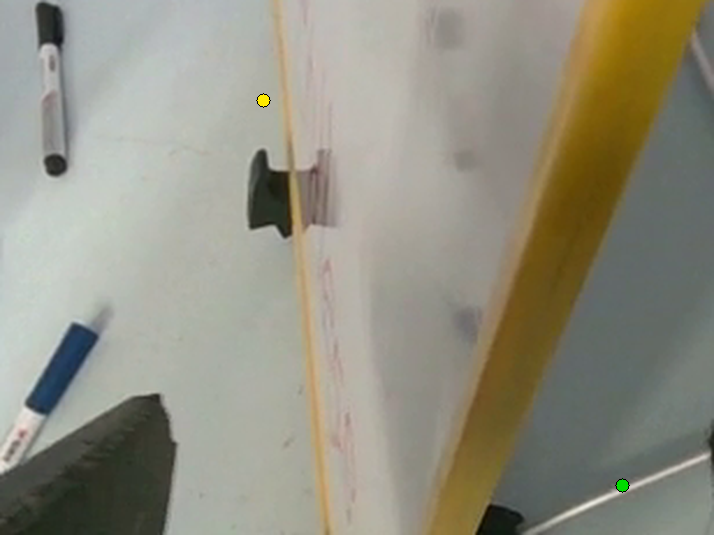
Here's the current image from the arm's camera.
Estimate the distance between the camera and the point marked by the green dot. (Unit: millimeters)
258 mm
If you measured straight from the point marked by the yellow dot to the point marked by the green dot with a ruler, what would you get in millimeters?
247 mm
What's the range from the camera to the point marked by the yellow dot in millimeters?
438 mm
